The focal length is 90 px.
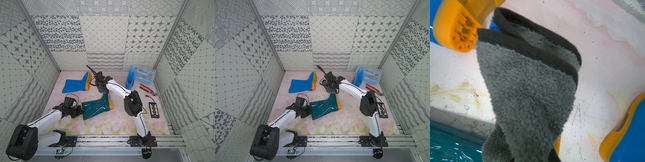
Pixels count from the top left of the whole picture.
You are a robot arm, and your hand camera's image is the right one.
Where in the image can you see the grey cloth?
(527, 91)

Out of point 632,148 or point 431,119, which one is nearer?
point 431,119

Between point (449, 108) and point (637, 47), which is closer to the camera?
point (449, 108)

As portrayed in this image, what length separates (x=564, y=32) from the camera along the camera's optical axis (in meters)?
0.22

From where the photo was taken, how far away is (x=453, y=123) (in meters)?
0.18

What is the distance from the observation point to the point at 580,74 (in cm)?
23.0

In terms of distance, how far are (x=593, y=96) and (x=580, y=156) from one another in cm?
13.9

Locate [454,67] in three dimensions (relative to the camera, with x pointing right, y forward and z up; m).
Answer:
(-0.177, 0.183, 0.026)

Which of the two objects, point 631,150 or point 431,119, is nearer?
point 431,119

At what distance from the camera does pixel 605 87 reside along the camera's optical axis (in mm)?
240

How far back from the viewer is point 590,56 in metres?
0.23

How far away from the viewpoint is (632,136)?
215mm

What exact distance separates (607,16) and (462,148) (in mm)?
440

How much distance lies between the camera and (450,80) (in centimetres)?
18.1

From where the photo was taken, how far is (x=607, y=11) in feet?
0.80

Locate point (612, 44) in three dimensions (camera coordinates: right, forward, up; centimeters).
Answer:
(19.4, 24.5, 8.8)

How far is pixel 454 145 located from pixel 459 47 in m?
0.17

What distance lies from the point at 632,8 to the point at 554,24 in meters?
0.22
